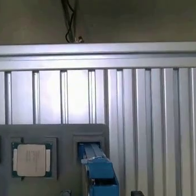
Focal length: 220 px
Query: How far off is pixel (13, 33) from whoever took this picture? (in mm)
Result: 1146
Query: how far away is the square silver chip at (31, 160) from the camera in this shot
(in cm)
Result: 27.7
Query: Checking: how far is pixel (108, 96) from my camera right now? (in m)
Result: 0.314
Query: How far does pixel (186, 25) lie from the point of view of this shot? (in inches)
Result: 47.7
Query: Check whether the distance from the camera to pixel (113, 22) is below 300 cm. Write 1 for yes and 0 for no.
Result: 1
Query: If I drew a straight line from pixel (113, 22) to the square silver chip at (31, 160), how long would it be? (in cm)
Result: 103.6
